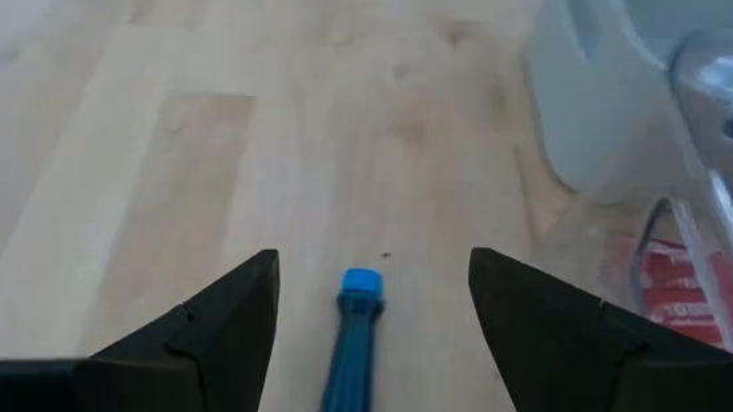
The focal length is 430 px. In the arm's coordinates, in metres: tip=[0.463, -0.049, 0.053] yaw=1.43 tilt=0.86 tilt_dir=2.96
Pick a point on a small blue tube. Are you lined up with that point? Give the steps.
Small blue tube: pixel (351, 342)
Going straight down, the gripper lands at: (356, 310)
Gap right in the picture ≈ -0.001 m
Gap up in the picture ≈ -0.011 m
Picture right, in the arm's axes = (cos(yaw), sin(yaw)) = (cos(1.43), sin(1.43)) = (0.140, 0.990)
Picture up, in the arm's axes = (-sin(yaw), cos(yaw)) = (-0.990, 0.140)
Move = gap right × picture right + gap up × picture up = -0.001 × (0.140, 0.990) + (-0.011) × (-0.990, 0.140) = (0.011, -0.003) m
Goal = tip + move = (0.463, -0.049) + (0.011, -0.003) = (0.474, -0.052) m
Length of the move = √(0.011² + (-0.003)²) = 0.011 m
Lined up (within 0.02 m)? 0.011 < 0.02, so yes
